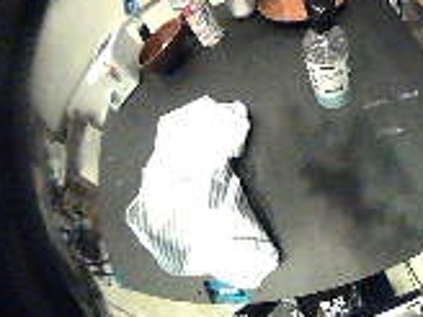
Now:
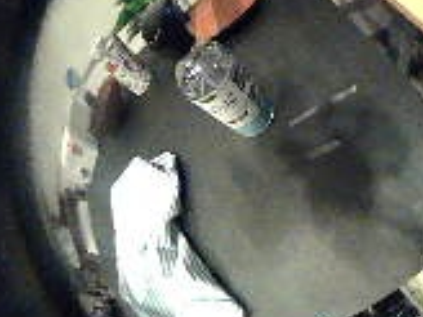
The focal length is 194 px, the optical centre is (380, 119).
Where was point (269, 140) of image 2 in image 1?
[340, 115]
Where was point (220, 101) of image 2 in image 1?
[333, 72]
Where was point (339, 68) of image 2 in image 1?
[406, 73]
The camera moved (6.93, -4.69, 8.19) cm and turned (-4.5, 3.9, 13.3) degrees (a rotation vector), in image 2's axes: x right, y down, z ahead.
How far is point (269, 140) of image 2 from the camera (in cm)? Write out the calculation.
Match in image 1: (340, 115)
Lens distortion: too large to triangulate
Depth by eye ≈ 26.8 cm
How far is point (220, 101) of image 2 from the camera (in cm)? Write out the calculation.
Match in image 1: (333, 72)
Lens distortion: too large to triangulate
Depth by eye ≈ 17.3 cm
